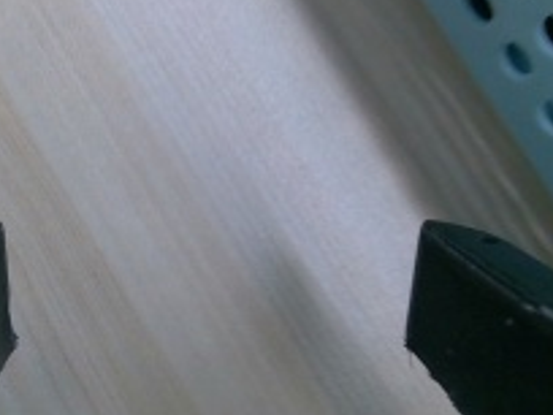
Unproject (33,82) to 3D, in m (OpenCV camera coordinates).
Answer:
(-0.067, -0.035, 0.154)

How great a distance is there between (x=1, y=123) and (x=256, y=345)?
9.2 cm

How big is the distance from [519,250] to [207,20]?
0.103m

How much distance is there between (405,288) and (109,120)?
0.090 metres

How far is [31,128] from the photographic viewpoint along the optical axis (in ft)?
0.501

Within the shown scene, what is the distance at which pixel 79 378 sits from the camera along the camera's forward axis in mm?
149

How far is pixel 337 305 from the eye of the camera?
0.524 feet

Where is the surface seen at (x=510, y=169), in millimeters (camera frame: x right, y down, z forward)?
(59, -10, 167)

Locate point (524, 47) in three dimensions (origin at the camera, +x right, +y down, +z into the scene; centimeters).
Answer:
(5.2, -3.4, 14.0)

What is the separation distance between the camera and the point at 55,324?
0.149 metres

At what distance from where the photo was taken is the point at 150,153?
0.513 feet

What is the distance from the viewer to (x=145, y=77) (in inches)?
6.21

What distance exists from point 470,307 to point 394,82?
88 mm

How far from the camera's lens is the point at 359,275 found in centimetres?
16.1

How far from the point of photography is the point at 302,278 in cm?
15.9

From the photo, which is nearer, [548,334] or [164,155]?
[548,334]

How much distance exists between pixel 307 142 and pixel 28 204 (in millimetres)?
77

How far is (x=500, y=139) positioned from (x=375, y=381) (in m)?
0.070

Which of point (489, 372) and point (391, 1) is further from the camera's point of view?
point (391, 1)

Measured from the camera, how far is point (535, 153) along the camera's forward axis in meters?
0.157
